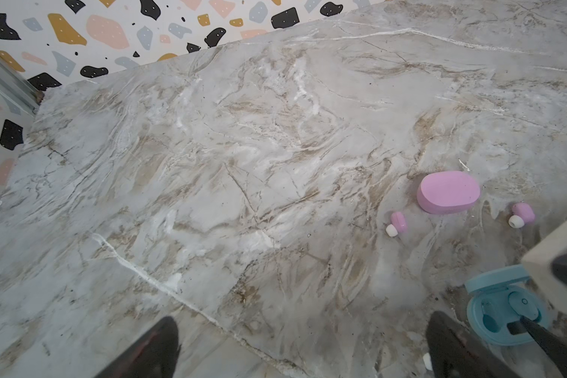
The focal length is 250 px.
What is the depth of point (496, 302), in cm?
21.6
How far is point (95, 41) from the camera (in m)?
0.47
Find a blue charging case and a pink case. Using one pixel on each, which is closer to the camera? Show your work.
Blue charging case: pixel (500, 302), depth ~ 21.5 cm
Pink case: pixel (450, 191), depth ~ 26.3 cm
Compare the depths: 21.5 < 26.3
Answer: blue charging case
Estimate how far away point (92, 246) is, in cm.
30.7
